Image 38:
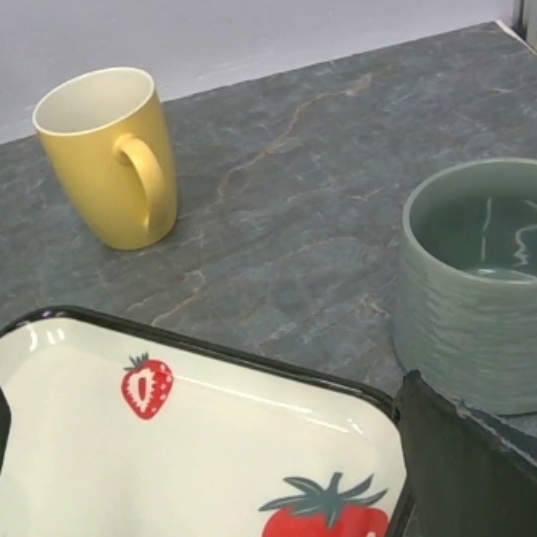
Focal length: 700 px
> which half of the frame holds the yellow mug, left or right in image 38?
Left.
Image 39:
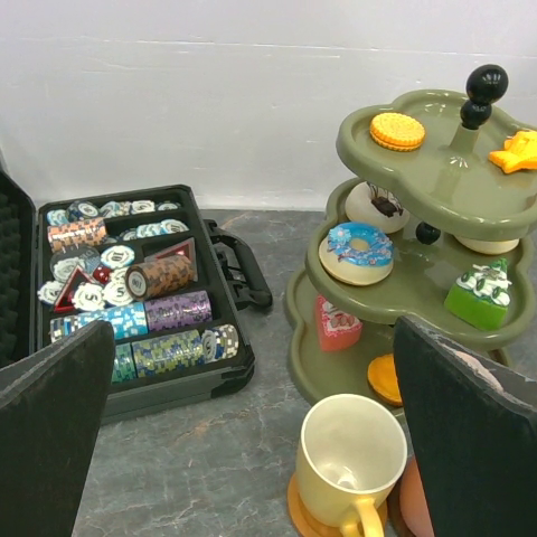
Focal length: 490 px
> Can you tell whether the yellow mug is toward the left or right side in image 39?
Right.
